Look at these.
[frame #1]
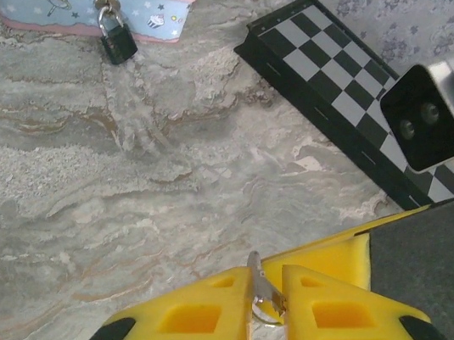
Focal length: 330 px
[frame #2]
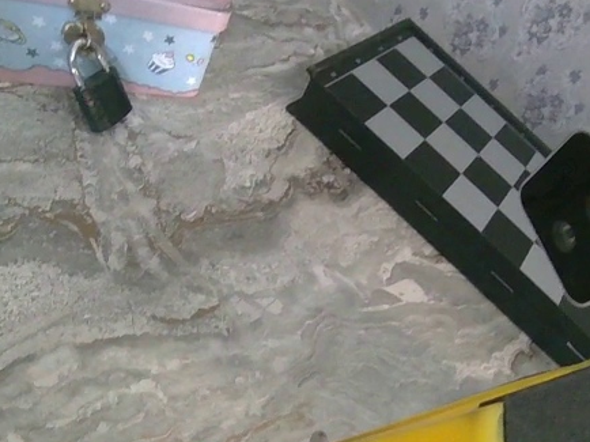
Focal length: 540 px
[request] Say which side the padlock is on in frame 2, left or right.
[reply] Left.
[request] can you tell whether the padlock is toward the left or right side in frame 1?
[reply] Left.
